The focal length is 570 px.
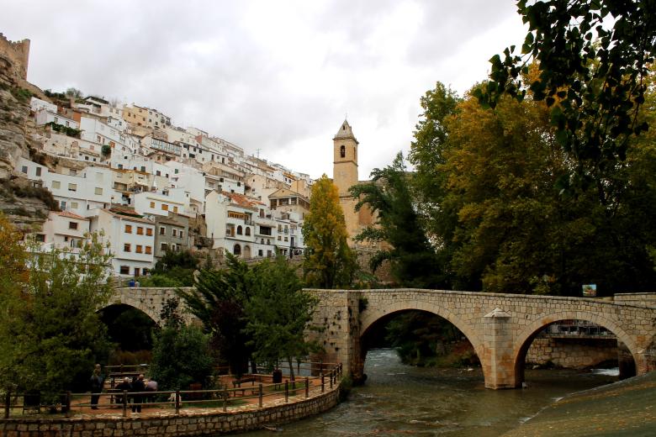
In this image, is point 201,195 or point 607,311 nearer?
point 607,311

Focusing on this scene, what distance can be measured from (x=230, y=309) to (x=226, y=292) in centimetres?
150

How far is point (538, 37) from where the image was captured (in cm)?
531

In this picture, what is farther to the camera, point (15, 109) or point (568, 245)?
point (15, 109)

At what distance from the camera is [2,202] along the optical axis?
4159 cm

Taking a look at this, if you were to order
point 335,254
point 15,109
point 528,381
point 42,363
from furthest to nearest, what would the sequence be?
1. point 15,109
2. point 335,254
3. point 528,381
4. point 42,363

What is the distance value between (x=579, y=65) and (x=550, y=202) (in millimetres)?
17083

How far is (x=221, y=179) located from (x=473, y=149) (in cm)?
5244

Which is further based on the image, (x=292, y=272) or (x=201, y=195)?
(x=201, y=195)

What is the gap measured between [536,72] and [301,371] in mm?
15231

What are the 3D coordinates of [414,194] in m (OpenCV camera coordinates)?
(4.93, -1.37, 32.44)

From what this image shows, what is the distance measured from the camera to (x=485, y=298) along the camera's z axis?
66.7 ft

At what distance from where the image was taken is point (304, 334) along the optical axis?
20516mm

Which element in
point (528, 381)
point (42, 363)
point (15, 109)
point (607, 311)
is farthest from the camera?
point (15, 109)

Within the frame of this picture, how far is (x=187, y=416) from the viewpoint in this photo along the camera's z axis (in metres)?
13.1

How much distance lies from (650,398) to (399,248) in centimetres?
2100

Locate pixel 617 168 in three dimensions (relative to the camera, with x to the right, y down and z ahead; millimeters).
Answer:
(11240, -1941, 21984)

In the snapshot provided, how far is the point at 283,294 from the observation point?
18.1m

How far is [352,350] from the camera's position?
22328 millimetres

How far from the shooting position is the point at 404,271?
3036 cm

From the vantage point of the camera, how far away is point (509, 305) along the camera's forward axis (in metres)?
19.9

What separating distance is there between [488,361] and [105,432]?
42.5 ft

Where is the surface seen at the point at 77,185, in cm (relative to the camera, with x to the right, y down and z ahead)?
(-2146, -285, 4859)
